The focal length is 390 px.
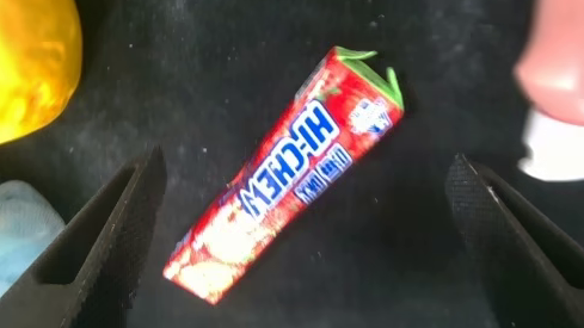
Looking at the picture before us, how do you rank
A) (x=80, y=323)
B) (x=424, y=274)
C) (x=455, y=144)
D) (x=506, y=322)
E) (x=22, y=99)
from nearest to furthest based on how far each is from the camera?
(x=80, y=323)
(x=506, y=322)
(x=22, y=99)
(x=455, y=144)
(x=424, y=274)

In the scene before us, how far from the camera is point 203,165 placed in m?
0.157

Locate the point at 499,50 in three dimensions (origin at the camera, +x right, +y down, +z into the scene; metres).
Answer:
(0.063, -0.034, 0.121)

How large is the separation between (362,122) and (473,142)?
4.1cm

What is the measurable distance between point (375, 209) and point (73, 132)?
129 mm

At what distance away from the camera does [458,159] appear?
0.391 feet

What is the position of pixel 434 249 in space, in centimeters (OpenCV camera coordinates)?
(5.8, 3.5, 15.8)

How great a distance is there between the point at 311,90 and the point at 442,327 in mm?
126

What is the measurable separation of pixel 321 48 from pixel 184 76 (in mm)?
50

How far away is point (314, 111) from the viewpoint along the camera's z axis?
5.06 inches

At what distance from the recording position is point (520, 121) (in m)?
0.130

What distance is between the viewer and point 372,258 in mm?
165

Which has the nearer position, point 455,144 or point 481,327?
point 455,144

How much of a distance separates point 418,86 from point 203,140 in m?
0.081

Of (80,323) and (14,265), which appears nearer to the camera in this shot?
(80,323)

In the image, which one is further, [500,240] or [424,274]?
[424,274]

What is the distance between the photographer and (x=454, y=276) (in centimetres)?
16.2

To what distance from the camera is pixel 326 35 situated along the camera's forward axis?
0.415 feet

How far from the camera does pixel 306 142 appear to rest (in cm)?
13.3

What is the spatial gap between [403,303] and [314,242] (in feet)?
0.165

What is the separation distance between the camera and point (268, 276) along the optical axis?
0.588 ft

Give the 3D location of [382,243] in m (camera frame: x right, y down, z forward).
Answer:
(0.037, 0.033, 0.160)

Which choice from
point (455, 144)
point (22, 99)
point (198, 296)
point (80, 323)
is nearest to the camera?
point (80, 323)
